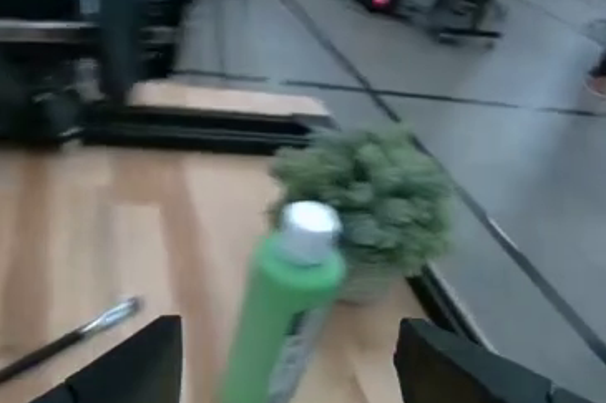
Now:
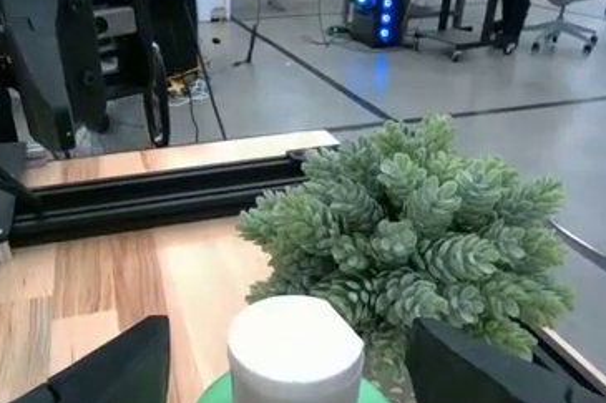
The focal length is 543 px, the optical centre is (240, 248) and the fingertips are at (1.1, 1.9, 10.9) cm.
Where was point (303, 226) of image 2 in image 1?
[308, 175]
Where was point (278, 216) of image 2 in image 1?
[294, 167]
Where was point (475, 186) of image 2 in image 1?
[412, 174]
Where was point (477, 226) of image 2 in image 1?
[407, 195]
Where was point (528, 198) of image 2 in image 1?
[437, 187]
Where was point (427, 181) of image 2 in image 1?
[387, 165]
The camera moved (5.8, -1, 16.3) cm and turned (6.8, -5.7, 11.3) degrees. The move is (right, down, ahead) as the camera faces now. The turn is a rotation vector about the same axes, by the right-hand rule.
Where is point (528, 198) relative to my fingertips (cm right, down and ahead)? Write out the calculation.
Same point in image 1: (437, 187)
Lens distortion: small
Corrected for the turn = (437, 187) rotated by (-6.8, 5.7, -11.3) degrees = (488, 206)
Shift in x = 488 - 528 = -40 px
Pixels from centre = 488 - 240 = 248 px
Depth = (focal length * move right - pixels from centre * move ahead) / shift = (543 * 5.8 - 248 * 16.3) / (-40) = (3149.4 - 4042.4) / (-40) = -893 / (-40) = 22.3 cm
Right of the camera = (x - centre x) * depth / focal length = (528 - 240) * 22.3 / 543 = 11.8 cm
Down from the camera = (y - centre y) * depth / focal length = (198 - 248) * 22.3 / 543 = -2.1 cm
From the fingertips = (right, down, depth) - fingertips = (11.8, -2.1, 22.3) - (1.1, 1.9, 10.9) = (10.7, -4.0, 11.4) cm
If I closed now, would that point be between the fingertips? no
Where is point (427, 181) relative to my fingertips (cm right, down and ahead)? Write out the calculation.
Same point in image 1: (387, 165)
Lens distortion: small
Corrected for the turn = (387, 165) rotated by (-6.8, 5.7, -11.3) degrees = (431, 195)
Shift in y = 195 - 181 = 14 px
Pixels from centre = 195 - 248 = -53 px
Depth = (focal length * move down - pixels from centre * move ahead) / shift = (543 * (-1) - (-53) * 16.3) / 14 = (-543 - (-863.9)) / 14 = 320.9 / 14 = 22.9 cm
Right of the camera = (x - centre x) * depth / focal length = (427 - 240) * 22.9 / 543 = 7.9 cm
Down from the camera = (y - centre y) * depth / focal length = (181 - 248) * 22.9 / 543 = -2.8 cm
From the fingertips = (right, down, depth) - fingertips = (7.9, -2.8, 22.9) - (1.1, 1.9, 10.9) = (6.8, -4.7, 12.0) cm
If I closed now, would that point be between the fingertips? no
